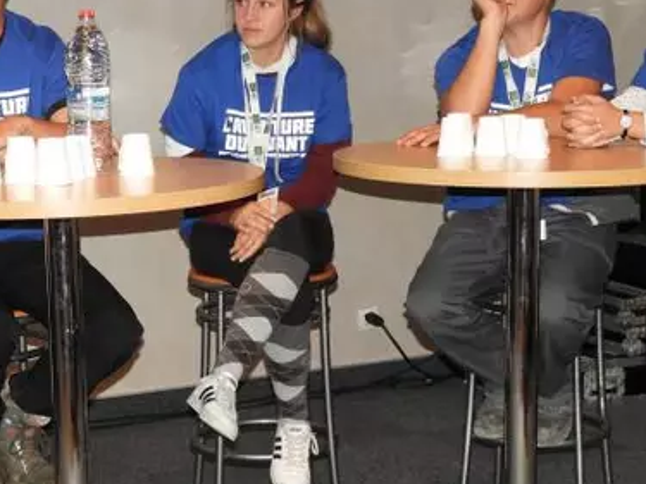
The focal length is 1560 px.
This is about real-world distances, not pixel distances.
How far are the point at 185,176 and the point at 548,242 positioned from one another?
1191 millimetres

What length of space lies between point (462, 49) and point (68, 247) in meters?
1.47

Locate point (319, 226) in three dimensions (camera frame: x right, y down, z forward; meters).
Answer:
(-0.01, -0.03, 3.34)

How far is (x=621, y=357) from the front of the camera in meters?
4.63

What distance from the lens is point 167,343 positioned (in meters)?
4.48

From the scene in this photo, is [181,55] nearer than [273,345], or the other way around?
[273,345]

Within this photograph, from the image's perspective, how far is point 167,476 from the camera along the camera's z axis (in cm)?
395

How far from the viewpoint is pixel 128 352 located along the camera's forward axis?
3.05 metres

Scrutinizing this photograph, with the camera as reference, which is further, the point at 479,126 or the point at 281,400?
the point at 281,400

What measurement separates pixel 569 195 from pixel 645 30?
1.82 meters

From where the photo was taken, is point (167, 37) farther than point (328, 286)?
Yes

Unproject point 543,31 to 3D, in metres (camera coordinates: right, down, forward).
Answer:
(0.51, -0.48, 3.62)

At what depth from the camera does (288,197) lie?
3.40 meters

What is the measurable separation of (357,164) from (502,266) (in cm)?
86

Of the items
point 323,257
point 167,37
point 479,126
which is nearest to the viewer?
point 479,126

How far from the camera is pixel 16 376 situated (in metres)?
3.05

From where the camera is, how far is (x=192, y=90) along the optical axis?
11.5 feet

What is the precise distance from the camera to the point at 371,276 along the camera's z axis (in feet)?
15.7

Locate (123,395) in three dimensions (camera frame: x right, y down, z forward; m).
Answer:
(-0.57, 0.44, 4.43)

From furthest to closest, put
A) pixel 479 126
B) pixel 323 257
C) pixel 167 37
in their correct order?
pixel 167 37, pixel 323 257, pixel 479 126

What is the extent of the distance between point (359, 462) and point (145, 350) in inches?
29.9

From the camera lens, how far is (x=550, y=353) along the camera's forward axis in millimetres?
3375

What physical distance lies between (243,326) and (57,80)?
2.14 feet
